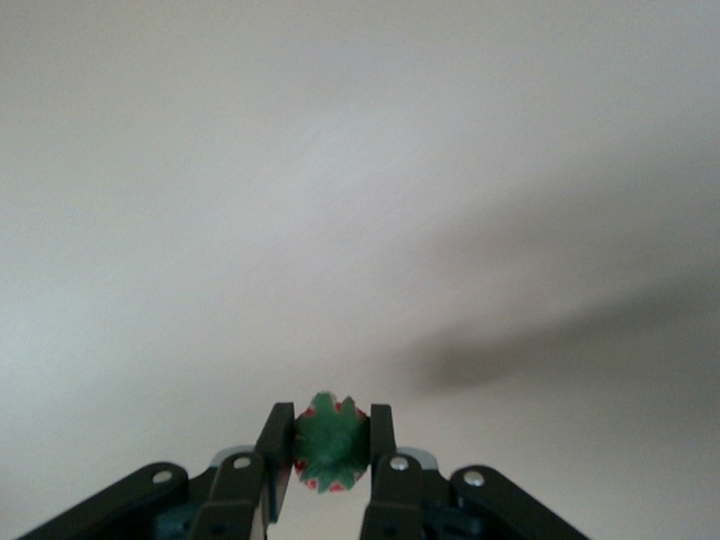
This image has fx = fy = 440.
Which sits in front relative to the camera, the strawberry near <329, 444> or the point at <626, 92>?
strawberry near <329, 444>
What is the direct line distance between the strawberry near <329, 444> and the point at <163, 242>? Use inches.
7.4
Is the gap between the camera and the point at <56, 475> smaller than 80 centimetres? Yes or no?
Yes
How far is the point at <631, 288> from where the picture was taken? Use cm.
20.9
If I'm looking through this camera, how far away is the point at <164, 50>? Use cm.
24.9
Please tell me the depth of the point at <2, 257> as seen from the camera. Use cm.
31.0
